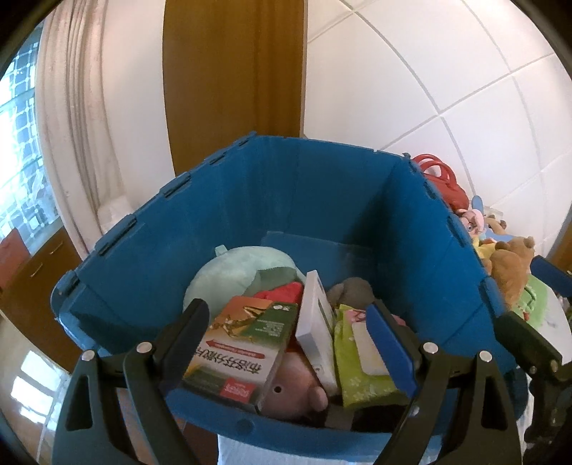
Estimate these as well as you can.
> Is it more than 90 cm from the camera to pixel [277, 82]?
no
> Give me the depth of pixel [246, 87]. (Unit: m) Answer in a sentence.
Pixel [246, 87] is at a depth of 0.454 m.
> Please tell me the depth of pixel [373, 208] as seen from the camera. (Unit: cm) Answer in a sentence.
In camera coordinates, pixel [373, 208] has a depth of 57.0 cm.
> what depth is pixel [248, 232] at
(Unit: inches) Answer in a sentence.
Looking through the camera, pixel [248, 232] is about 21.3 in away.
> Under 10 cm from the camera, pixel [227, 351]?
no
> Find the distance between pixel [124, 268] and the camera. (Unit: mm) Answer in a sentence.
In this image, the depth of pixel [124, 268] is roughly 192 mm.
